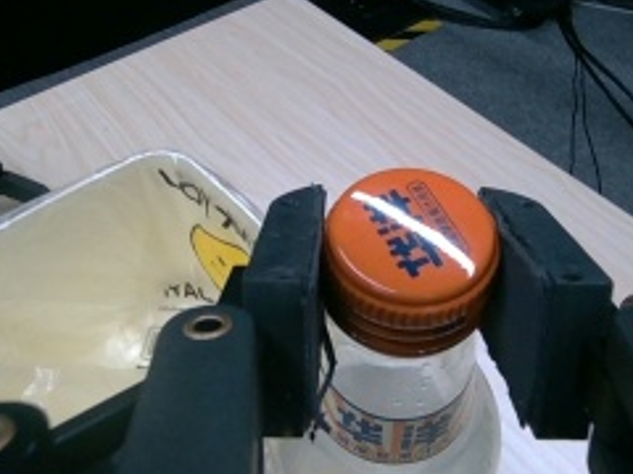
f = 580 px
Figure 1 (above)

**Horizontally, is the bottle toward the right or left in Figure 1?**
Right

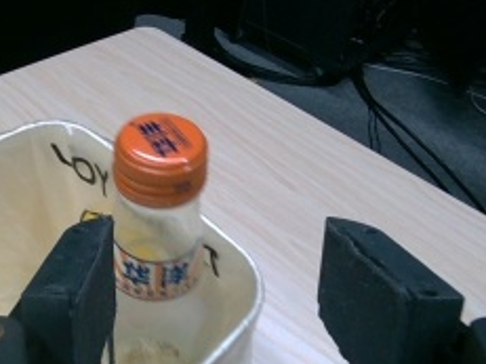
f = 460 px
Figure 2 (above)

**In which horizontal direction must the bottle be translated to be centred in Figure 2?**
Right

